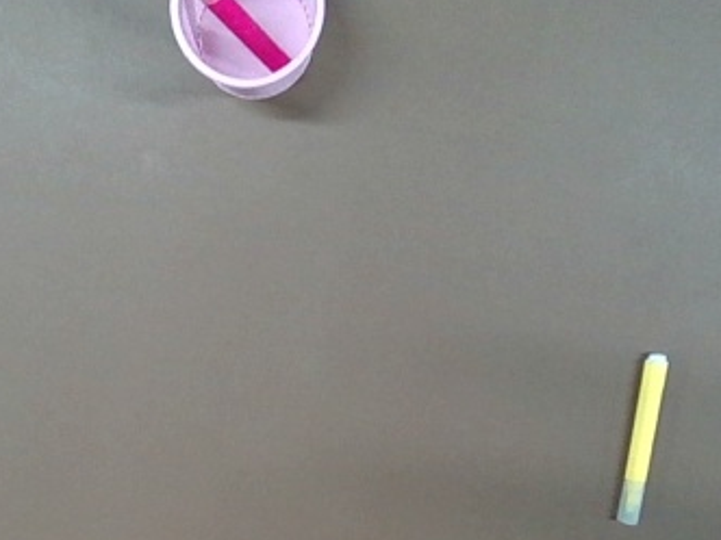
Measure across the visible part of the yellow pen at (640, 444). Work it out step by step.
Real span ≈ 13.3 cm
Opposite edges: (625, 524), (658, 353)
Span in the image = √((658 − 625)² + (524 − 353)²) = 174 px
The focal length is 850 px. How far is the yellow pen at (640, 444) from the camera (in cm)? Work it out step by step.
Distance from the camera = focal length × real span / span in the image = 850 × 13.3 / 174 = 65.0 cm
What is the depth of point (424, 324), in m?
0.621
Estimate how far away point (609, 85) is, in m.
0.575
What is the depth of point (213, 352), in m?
0.634
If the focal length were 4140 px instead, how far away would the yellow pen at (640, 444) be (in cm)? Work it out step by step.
Distance from the camera = focal length × real span / span in the image = 4140 × 13.3 / 174 = 316.4 cm
